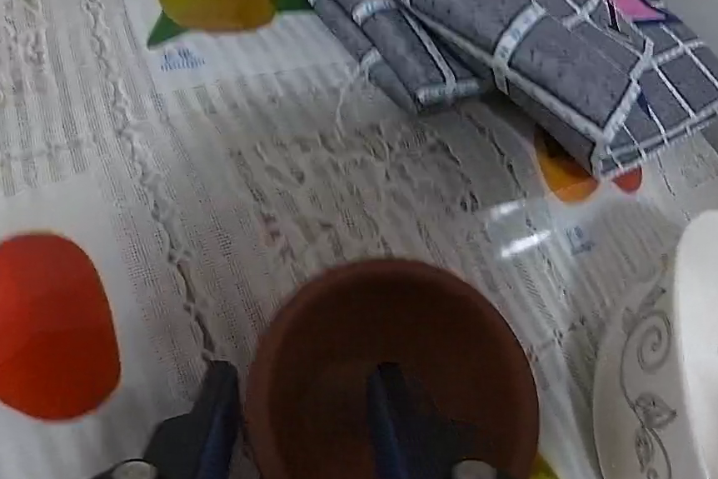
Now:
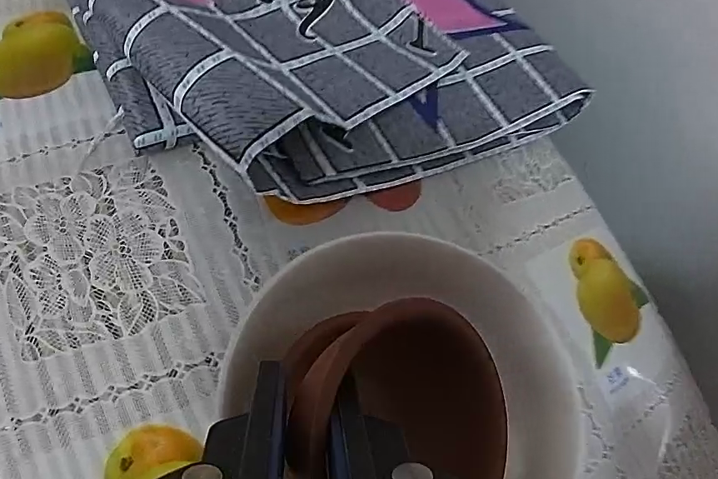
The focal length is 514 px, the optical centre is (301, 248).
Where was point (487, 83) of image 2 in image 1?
[669, 72]
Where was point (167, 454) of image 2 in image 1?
hidden
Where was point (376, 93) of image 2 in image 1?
[618, 73]
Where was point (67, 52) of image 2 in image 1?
out of view
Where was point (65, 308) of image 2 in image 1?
hidden
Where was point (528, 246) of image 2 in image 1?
hidden
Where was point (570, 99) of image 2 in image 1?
out of view
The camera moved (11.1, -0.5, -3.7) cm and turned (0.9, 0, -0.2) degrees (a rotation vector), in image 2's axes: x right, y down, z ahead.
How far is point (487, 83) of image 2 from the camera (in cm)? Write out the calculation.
In image 1: (669, 72)
Lens distortion: too large to triangulate
Depth ≈ 27.2 cm
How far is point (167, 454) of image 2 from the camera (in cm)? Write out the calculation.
In image 1: hidden, so can't triangulate
Depth ≈ 16.9 cm
